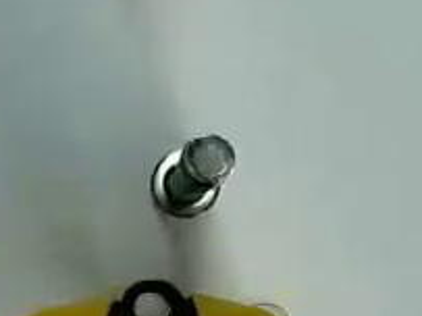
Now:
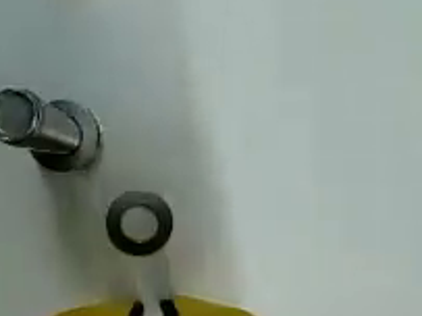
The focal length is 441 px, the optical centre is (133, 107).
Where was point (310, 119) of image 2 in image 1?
[379, 139]
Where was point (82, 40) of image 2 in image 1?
[177, 85]
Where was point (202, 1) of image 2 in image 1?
[278, 42]
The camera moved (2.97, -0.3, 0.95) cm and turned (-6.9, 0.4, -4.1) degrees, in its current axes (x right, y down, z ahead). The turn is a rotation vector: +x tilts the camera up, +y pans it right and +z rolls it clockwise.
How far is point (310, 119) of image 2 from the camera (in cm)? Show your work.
In image 1: (379, 139)
Lens distortion: too large to triangulate
Estimated depth ≈ 12.8 cm
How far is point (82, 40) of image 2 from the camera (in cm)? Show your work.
In image 1: (177, 85)
Lens distortion: small
Corrected for the turn = (177, 85) rotated by (6.9, -0.4, 4.1) degrees = (178, 34)
Shift in x = 178 − 82 = 96 px
Pixels from centre = 178 − 133 = 45 px
Depth = (focal length × move right − pixels from centre × move ahead) ÷ shift = (441 × 2.97 − 45 × 0.95) ÷ 96 = (1309.77 − 42.75) ÷ 96 = 1267.02 ÷ 96 = 13.2 cm
